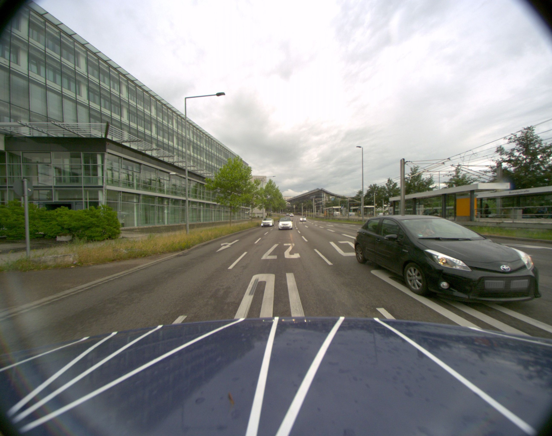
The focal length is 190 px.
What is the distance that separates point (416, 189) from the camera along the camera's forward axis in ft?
164

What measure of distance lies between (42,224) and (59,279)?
1156 centimetres

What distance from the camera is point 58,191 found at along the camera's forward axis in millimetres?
18899

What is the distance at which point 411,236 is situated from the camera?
515cm

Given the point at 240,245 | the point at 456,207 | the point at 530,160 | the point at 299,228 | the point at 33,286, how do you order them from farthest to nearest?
the point at 530,160, the point at 299,228, the point at 456,207, the point at 240,245, the point at 33,286

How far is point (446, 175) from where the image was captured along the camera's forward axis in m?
20.9

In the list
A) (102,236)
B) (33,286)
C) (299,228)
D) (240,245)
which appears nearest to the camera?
(33,286)

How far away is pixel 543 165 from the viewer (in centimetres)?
2805

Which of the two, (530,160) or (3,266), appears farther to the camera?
(530,160)

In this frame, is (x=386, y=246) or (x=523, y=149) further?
(x=523, y=149)

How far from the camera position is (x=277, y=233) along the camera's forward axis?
740 inches

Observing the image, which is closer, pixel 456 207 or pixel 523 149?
pixel 456 207

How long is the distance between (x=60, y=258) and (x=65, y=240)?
766 centimetres

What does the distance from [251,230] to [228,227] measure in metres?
3.60

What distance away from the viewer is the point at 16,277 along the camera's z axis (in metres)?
5.86

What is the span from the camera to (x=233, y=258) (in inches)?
325

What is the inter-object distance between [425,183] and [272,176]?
41451 mm

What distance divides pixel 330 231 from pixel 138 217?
2214cm

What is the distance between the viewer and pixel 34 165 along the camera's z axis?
18239mm

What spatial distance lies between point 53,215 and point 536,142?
5636 centimetres

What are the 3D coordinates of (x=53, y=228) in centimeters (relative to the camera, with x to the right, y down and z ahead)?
(-1480, 54, 1281)

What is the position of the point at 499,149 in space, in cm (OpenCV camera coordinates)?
(3648, -1155, 3172)

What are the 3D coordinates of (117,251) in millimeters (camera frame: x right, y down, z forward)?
(-6880, 1351, 8330)
